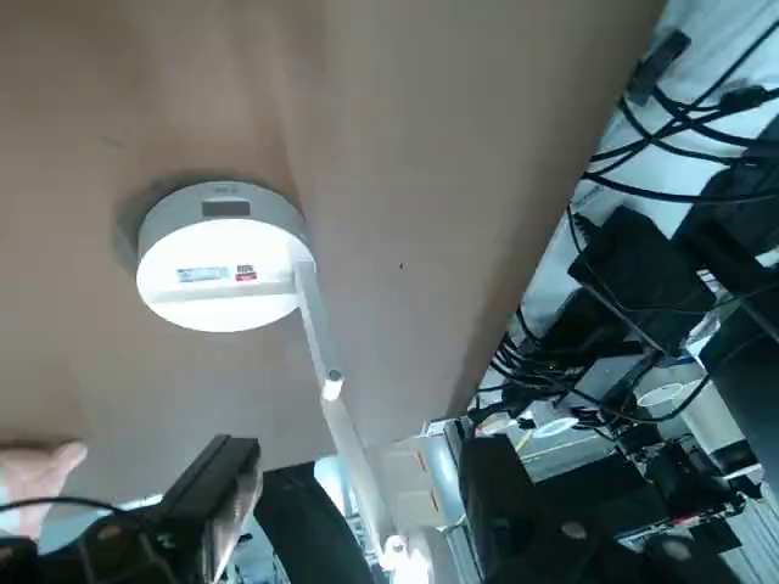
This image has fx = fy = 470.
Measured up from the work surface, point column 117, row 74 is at 0.000m.
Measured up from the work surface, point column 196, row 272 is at 0.033m.
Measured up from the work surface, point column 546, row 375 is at 0.047m.
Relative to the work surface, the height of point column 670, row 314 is 0.068m.
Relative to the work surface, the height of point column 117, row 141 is 0.000m.
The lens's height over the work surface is 0.258m.
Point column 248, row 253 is 0.034m above the work surface.
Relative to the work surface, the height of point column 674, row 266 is 0.041m.
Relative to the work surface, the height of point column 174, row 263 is 0.034m.
